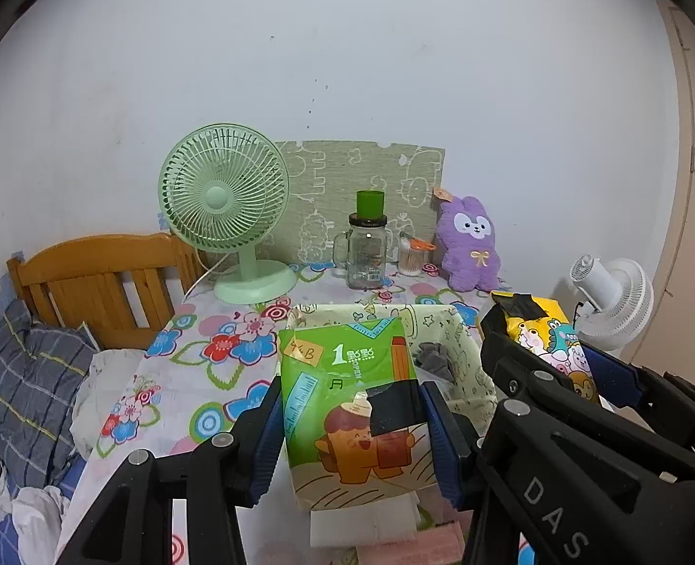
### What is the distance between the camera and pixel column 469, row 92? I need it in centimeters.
52.9 centimeters

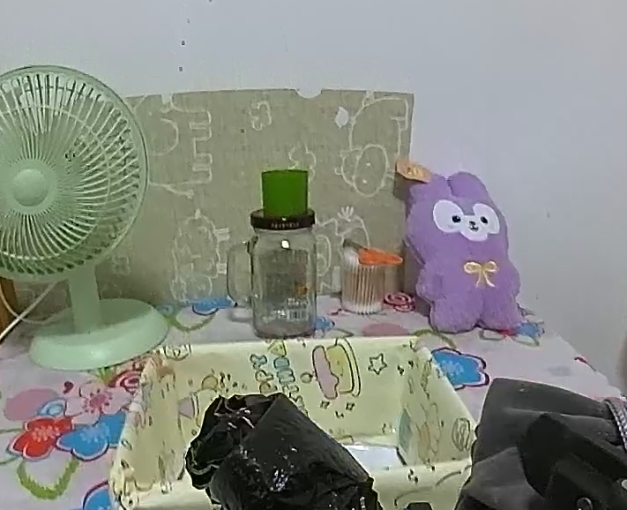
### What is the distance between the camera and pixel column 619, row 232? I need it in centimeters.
79.6 centimeters

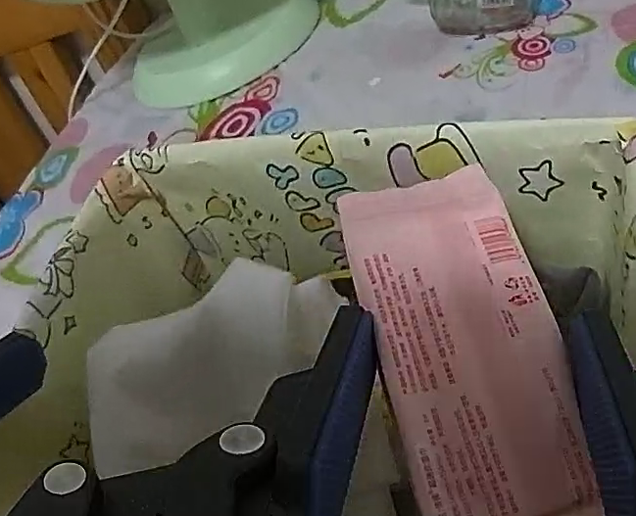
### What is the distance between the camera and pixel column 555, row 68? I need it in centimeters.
32.7 centimeters

